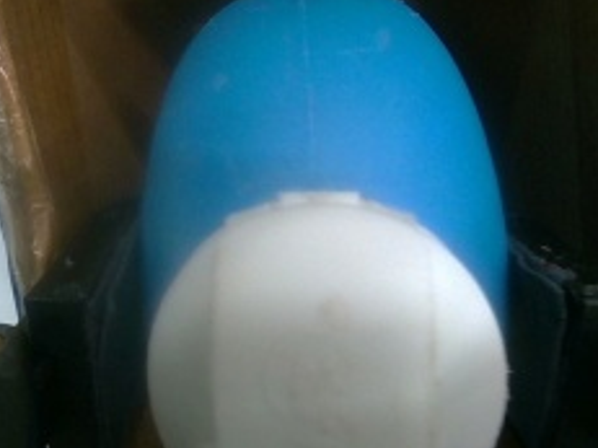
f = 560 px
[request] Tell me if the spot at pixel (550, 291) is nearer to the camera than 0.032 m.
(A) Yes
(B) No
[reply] (B)
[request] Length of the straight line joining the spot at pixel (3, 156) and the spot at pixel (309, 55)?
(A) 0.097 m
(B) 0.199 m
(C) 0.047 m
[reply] (C)
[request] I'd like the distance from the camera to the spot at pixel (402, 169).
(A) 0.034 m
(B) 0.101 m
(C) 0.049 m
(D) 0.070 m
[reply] (D)
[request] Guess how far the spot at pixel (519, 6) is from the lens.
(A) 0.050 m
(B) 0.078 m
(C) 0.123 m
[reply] (C)
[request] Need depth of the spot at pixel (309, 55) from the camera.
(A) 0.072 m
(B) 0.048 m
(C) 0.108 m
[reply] (A)
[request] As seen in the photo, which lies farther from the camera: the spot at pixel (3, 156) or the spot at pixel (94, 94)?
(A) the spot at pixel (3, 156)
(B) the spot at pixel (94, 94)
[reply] (B)
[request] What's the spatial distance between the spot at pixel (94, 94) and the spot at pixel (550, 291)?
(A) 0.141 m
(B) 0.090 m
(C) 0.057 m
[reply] (B)
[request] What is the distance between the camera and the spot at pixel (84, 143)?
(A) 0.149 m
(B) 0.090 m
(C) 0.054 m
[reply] (B)
